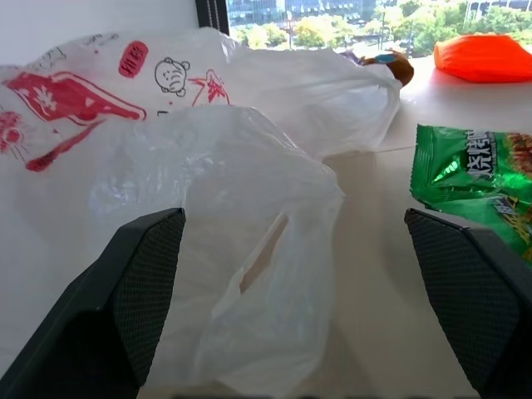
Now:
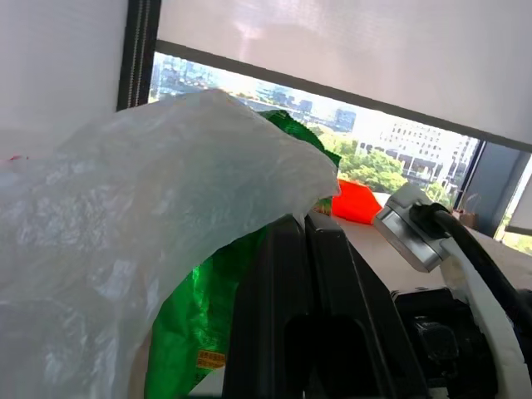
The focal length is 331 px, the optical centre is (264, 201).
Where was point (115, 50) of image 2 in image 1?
out of view
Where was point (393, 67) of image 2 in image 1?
out of view
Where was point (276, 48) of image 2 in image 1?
out of view
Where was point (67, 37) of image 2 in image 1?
out of view
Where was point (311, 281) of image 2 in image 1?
on the gripper
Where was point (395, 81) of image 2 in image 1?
out of view
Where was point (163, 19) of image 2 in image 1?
out of view
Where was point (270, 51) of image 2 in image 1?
out of view
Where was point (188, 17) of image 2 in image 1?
out of view
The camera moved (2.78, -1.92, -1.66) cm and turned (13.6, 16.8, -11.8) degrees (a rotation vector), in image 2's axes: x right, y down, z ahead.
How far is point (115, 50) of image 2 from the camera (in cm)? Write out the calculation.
Same point in image 1: out of view, so can't triangulate
Depth by eye ≈ 58.0 cm
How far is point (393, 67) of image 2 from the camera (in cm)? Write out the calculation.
Same point in image 1: out of view, so can't triangulate
Depth by eye ≈ 70.4 cm
